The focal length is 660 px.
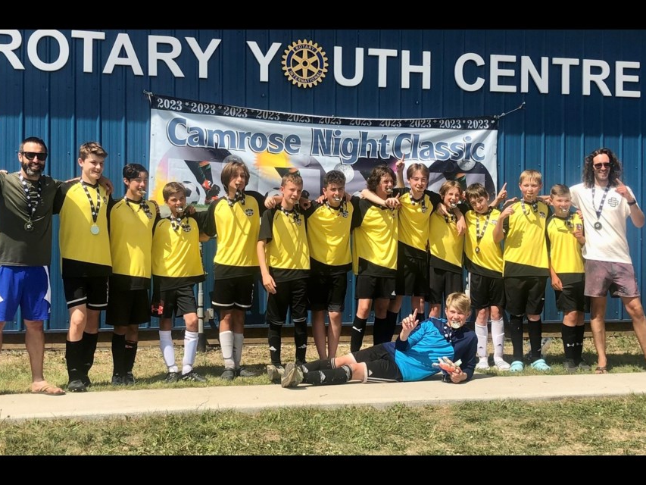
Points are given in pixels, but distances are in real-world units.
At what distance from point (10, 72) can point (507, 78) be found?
6.03m

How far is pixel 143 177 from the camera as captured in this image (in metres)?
5.73

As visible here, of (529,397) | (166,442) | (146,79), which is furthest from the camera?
(146,79)

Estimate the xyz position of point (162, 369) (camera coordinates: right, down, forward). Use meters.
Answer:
(-1.62, 1.28, 6.67)

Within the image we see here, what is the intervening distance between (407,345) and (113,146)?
4.23 m

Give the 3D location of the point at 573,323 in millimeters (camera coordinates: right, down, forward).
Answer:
(2428, 789, 6497)

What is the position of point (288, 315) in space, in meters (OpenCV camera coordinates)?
(-0.43, 0.89, 8.11)

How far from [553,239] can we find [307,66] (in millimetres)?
3593

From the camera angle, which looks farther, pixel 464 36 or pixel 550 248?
pixel 464 36

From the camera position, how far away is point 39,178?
5252mm

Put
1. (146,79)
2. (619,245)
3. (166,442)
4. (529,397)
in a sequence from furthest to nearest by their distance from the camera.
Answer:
1. (146,79)
2. (619,245)
3. (529,397)
4. (166,442)

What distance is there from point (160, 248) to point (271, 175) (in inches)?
94.2

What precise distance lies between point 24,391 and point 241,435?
217 centimetres

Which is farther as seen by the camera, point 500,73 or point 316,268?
point 500,73

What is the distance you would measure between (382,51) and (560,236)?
3.31m

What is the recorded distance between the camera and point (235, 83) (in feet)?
26.1

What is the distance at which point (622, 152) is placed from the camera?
8.93m

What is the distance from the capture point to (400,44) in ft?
27.4

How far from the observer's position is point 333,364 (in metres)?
5.59

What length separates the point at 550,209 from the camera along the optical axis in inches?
265

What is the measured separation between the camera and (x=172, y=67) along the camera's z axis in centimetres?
776

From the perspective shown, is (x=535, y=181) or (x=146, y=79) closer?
(x=535, y=181)

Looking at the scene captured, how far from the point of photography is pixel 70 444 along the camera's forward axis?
13.2 feet
